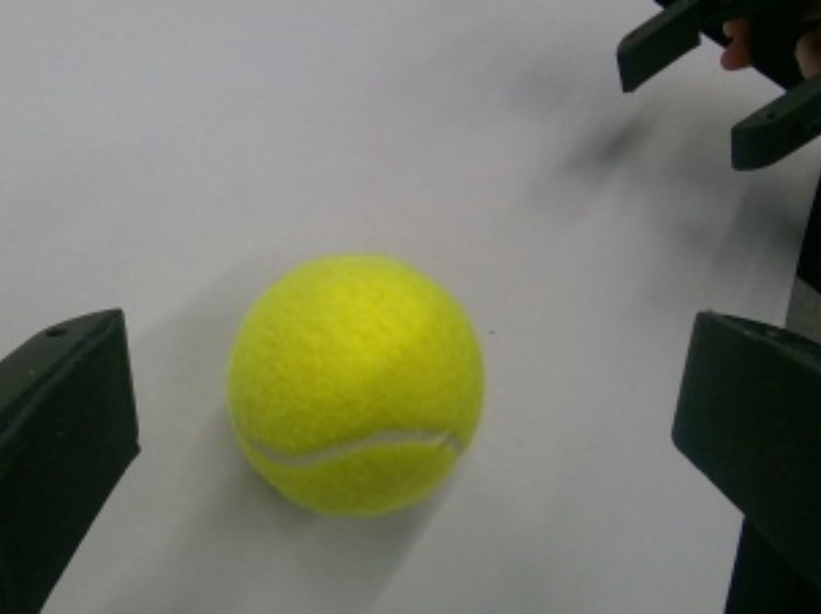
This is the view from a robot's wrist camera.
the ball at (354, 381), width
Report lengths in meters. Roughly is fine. approximately 0.06 m
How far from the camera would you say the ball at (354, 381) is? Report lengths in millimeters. approximately 122 mm
